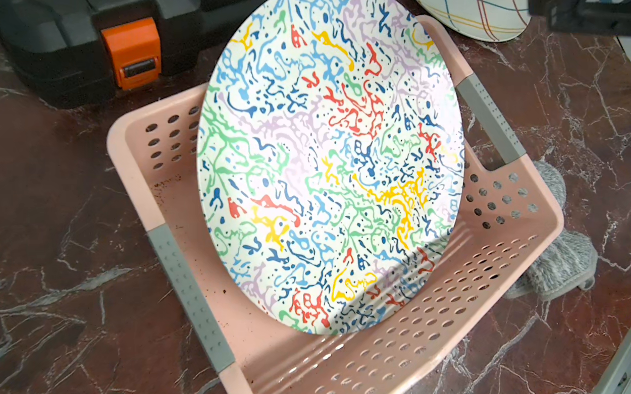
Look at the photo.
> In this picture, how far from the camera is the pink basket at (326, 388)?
23.1 cm.
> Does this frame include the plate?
Yep.
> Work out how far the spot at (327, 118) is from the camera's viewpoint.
26.7 cm.
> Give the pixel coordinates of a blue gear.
No blue gear visible.
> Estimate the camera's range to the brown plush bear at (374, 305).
Not in this picture.
